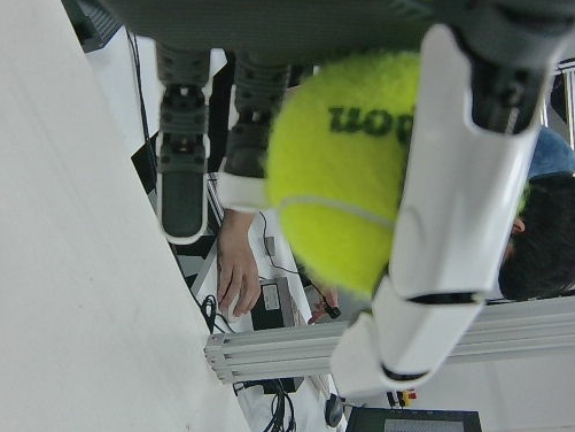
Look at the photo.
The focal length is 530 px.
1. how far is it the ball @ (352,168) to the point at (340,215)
~1.0cm.
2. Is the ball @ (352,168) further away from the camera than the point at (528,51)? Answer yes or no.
Yes.
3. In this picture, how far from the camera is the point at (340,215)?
~10.5cm.
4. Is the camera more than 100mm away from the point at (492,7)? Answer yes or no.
No.
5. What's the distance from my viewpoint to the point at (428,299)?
~9.4cm.
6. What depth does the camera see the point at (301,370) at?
~67.4cm.
